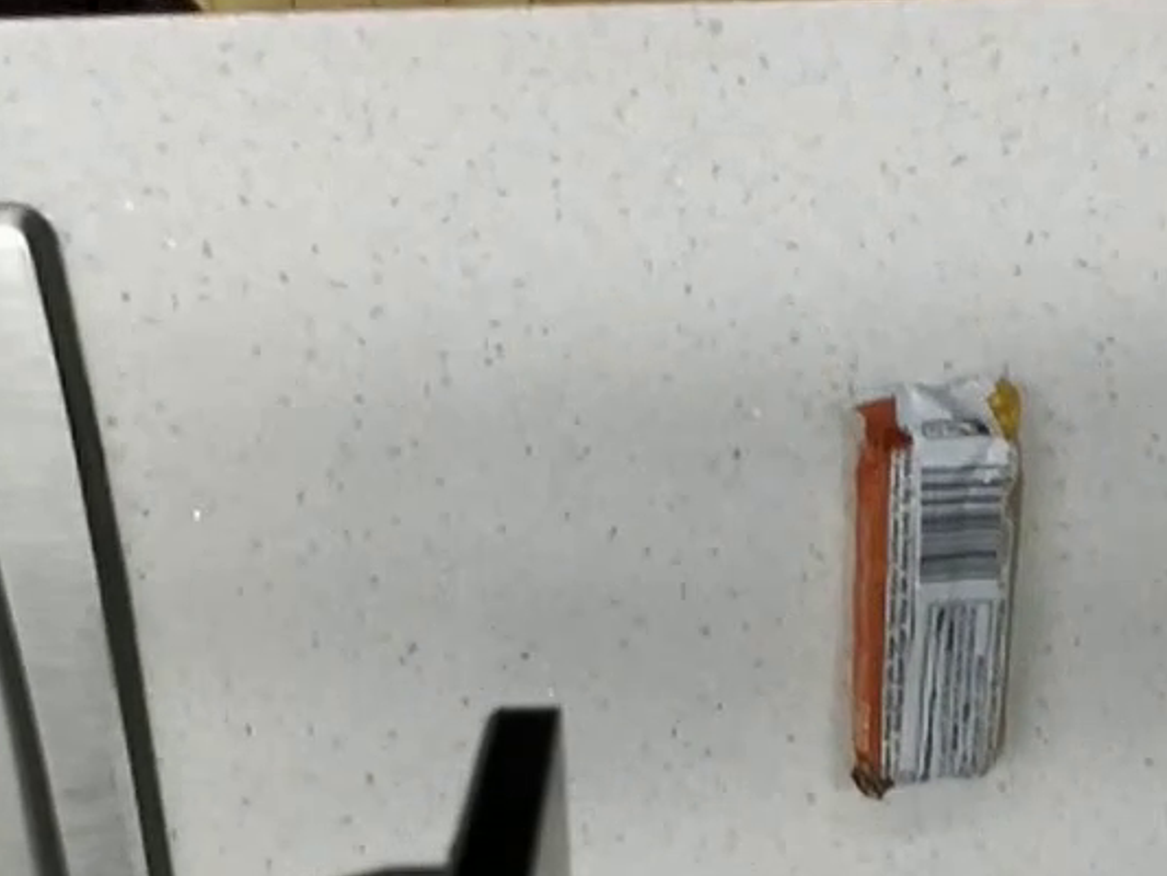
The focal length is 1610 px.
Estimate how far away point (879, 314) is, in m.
0.432
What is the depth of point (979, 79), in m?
0.415
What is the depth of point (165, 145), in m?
0.398
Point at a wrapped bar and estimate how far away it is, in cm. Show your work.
Position in the image: (940, 577)
Opposite edges: (928, 780), (938, 385)
Size in the image = √((938 - 928)² + (780 - 385)²) = 395 px
Real size ≈ 10.9 cm
Distance from the camera = focal length × real size / size in the image = 1610 × 10.9 / 395 = 44.4 cm
